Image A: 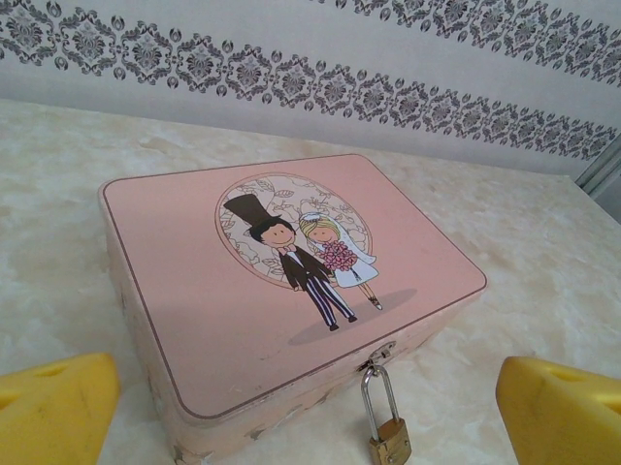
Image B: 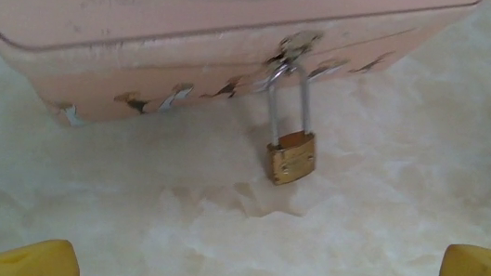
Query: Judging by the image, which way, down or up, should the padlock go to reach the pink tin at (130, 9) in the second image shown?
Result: up
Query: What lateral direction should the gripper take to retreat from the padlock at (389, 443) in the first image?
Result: left
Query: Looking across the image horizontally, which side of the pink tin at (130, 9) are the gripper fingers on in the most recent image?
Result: right
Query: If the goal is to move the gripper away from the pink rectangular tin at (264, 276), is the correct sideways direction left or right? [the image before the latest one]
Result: right
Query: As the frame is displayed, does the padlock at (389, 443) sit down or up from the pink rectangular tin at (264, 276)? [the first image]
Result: down
